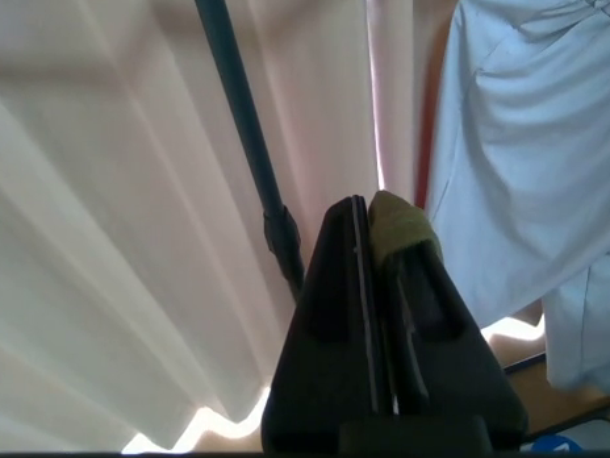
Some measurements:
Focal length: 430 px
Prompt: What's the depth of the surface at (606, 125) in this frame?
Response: About 464 mm from the camera.

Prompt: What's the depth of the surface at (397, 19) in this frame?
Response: About 473 mm from the camera.

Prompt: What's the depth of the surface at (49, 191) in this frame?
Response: About 531 mm from the camera.

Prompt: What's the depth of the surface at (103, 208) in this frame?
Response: About 571 mm from the camera.

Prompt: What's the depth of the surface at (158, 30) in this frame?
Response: About 431 mm from the camera.

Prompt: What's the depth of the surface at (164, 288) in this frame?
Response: About 715 mm from the camera.

